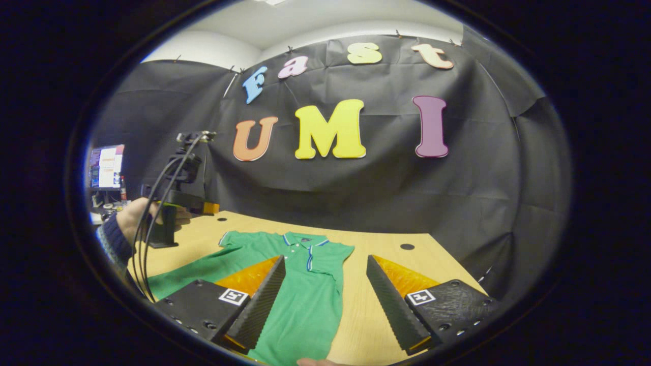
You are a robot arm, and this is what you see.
Q1. How far is the surface at x=334, y=202 from where the picture was taken? I need it in meters.
A1. 0.725

Q2. Is the surface at x=265, y=126 less than 1.8 m away from where the picture was taken? True or false?
A2. True

Q3. the depth at the surface at x=301, y=134? I need it in meters.
A3. 0.753

Q4. Could you figure out which of the surface at x=365, y=72 and the surface at x=326, y=285 is farther away?
A4. surface at x=365, y=72

Q5. Say the depth of the surface at x=197, y=225. I need it in meters.
A5. 0.582

Q6. Is the surface at x=239, y=96 nearer than 2 m to the camera or not? True or false?
A6. True

